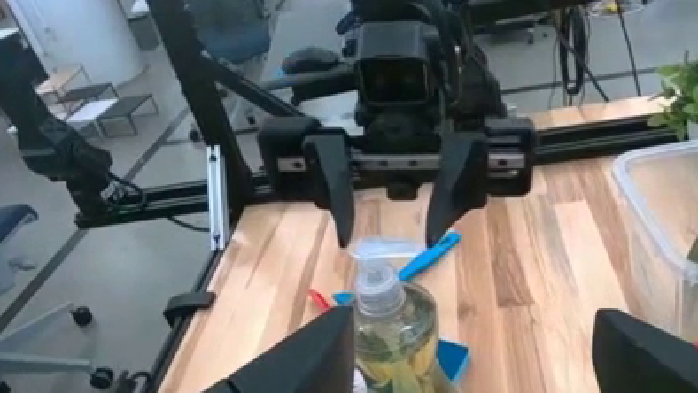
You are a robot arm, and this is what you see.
How much is the distance from pixel [514, 266] to pixel [52, 236] in centimeters? Number only. 236.6
how about pixel [514, 266], is it farther than 50 cm from the camera
True or false? True.
What depth would a depth sensor at the camera report for pixel [426, 170] in centimeters? Number only. 38.4
Let me know the depth of pixel [452, 131]. Give it in centimeters. Number only. 37.7
What's the 3D distance pixel [452, 131] to pixel [433, 363] in centimeters? Number only. 15.0
Let me know the depth of pixel [52, 236]. Give it in centimeters. Number only. 253.2
How much distance separates the camera from pixel [433, 363] in centimeters? Number only. 34.6
